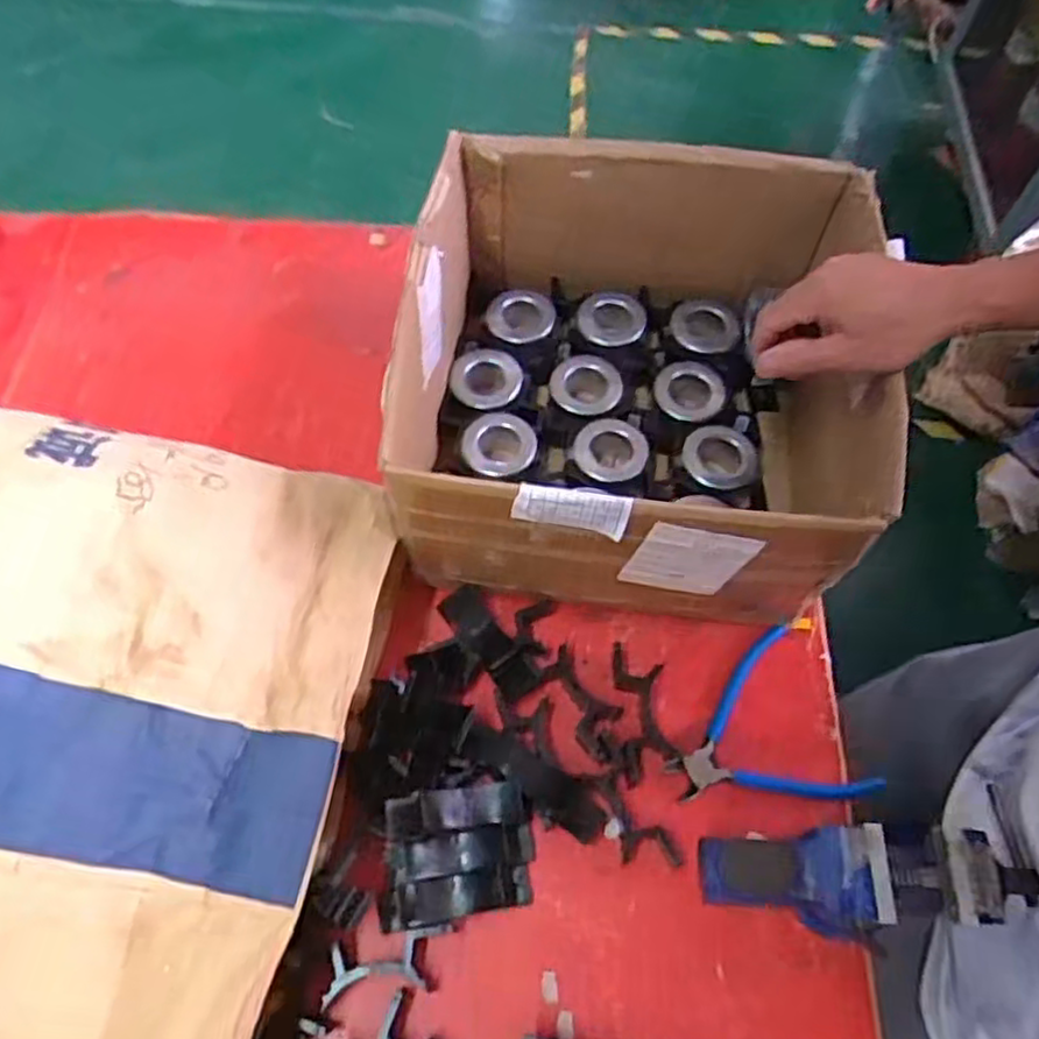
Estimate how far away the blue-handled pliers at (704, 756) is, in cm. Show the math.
Edges: (766, 631), (863, 797)
True size parallel to the image plane ≈ 14.0 cm
Size in pixels = √((863 - 766)² + (797 - 631)²) = 192 px
Focal length ≈ 800 px
Depth = focal length × true size / size in pixels = 800 × 14.0 / 192 = 58.3 cm
